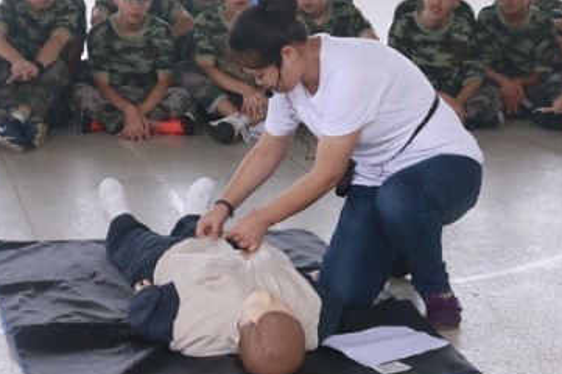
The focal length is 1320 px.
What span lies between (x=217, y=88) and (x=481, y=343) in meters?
3.10

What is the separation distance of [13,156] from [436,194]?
2778 millimetres

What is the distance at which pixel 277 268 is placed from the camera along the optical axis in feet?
12.0

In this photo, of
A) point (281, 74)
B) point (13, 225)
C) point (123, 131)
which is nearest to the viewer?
point (281, 74)

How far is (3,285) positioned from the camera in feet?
13.7

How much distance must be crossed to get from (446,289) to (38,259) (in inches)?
56.0

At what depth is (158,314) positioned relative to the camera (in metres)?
3.67

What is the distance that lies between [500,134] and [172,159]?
1755 mm

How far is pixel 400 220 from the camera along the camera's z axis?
3.87 meters

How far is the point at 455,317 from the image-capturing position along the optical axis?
3966 mm

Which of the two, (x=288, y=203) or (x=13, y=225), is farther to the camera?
(x=13, y=225)

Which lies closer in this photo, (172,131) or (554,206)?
(554,206)

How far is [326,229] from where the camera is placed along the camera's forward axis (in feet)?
16.4

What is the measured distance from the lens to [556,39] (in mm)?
7220

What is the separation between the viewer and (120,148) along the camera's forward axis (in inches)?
248

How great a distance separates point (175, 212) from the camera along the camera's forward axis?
204 inches

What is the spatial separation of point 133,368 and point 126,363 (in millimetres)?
38

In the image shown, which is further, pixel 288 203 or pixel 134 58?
pixel 134 58

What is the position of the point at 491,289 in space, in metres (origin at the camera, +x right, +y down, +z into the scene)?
(0.69, 0.33, 4.33)

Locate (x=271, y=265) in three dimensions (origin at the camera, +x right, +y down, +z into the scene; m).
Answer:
(-0.03, 0.22, 3.65)

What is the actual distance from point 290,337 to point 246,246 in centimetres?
30

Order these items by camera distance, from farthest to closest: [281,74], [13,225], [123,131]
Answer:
[123,131], [13,225], [281,74]

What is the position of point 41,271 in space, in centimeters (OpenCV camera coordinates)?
(-79, 28, 434)
